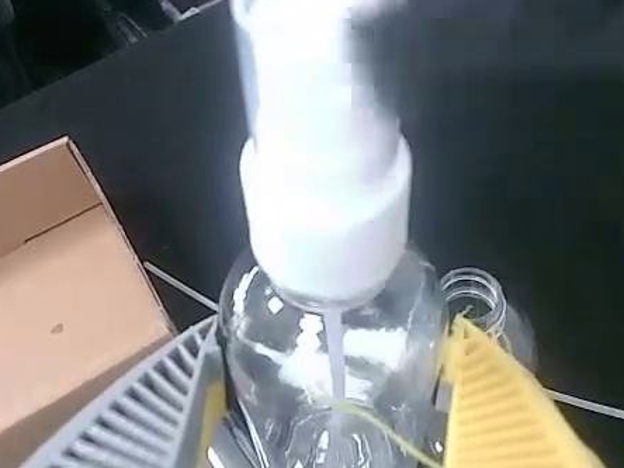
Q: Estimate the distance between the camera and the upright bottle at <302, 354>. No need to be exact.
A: ~11 cm
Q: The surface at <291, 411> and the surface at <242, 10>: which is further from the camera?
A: The surface at <291, 411>
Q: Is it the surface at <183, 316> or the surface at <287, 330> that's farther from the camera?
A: The surface at <183, 316>
